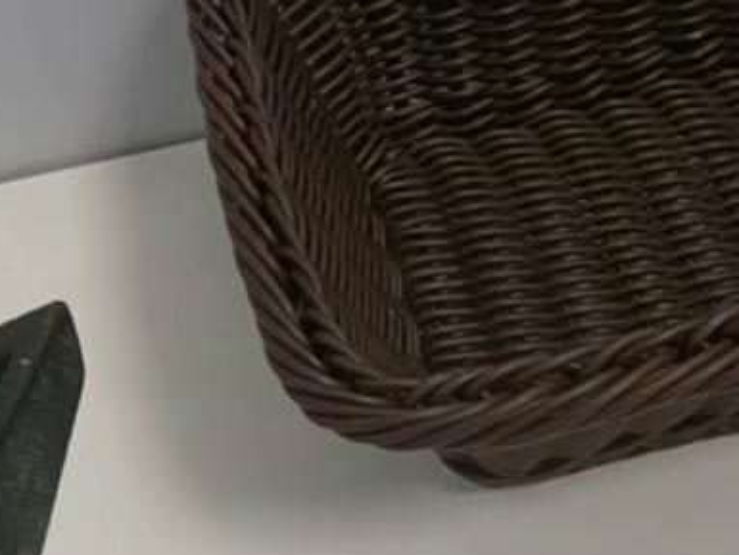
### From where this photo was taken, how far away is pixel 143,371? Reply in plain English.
The z-distance from the camera to pixel 143,371 is 397 mm.

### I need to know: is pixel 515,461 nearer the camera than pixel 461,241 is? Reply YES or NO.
YES

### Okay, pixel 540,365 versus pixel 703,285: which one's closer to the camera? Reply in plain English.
Comparing how far pixel 540,365 and pixel 703,285 are from the camera, the nearer is pixel 540,365.

